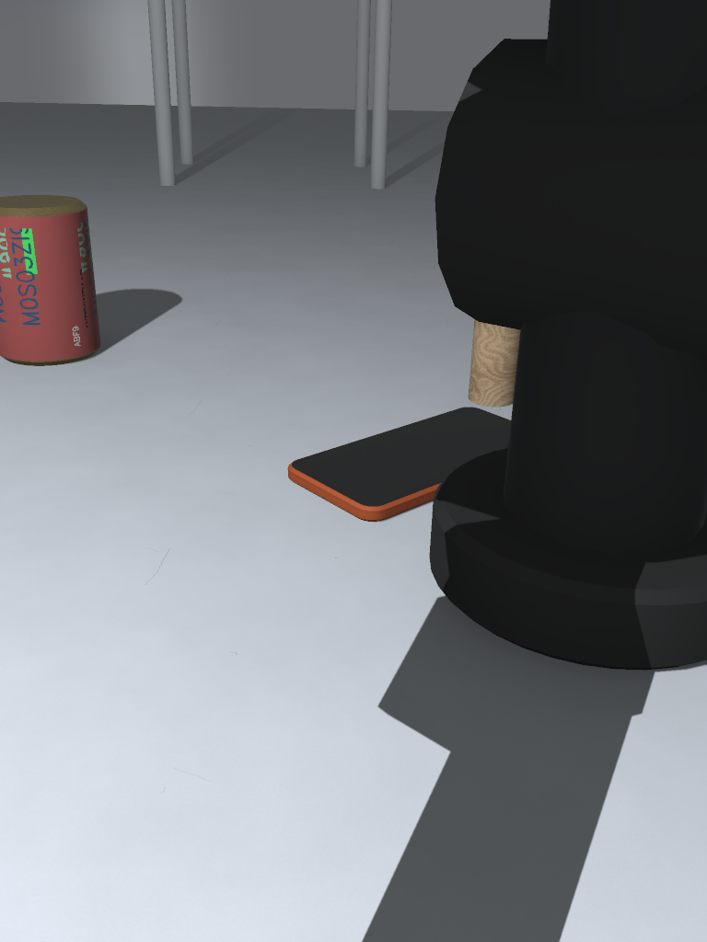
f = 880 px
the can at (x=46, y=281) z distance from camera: 605 mm.
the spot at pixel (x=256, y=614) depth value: 352 mm.
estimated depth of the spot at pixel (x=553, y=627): 321 mm.
